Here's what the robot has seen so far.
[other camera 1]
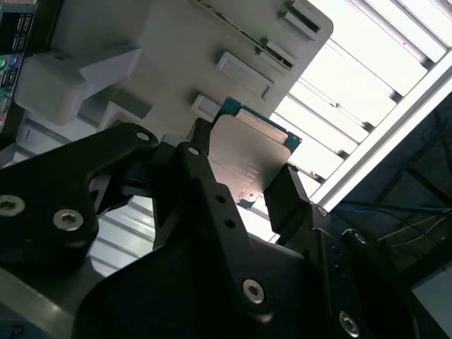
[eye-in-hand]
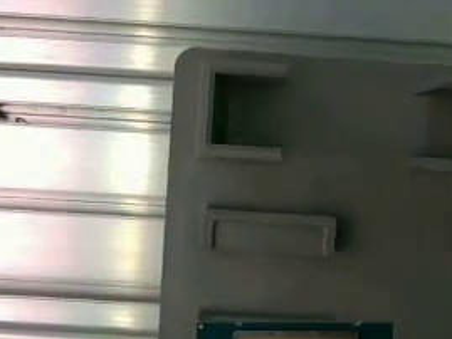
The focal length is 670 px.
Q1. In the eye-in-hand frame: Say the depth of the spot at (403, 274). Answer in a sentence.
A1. In camera coordinates, the spot at (403, 274) has a depth of 30.1 cm.

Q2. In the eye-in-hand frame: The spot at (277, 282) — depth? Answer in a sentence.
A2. The distance between the lens and the spot at (277, 282) is 30.0 cm.

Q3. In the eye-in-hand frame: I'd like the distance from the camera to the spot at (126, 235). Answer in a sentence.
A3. The z-distance from the camera to the spot at (126, 235) is 30.8 cm.

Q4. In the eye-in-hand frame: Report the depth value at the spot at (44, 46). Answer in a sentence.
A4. The distance from the camera to the spot at (44, 46) comes out to 30.4 cm.

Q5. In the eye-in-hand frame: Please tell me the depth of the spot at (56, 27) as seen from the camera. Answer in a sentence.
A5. The distance from the camera to the spot at (56, 27) is 30.5 cm.

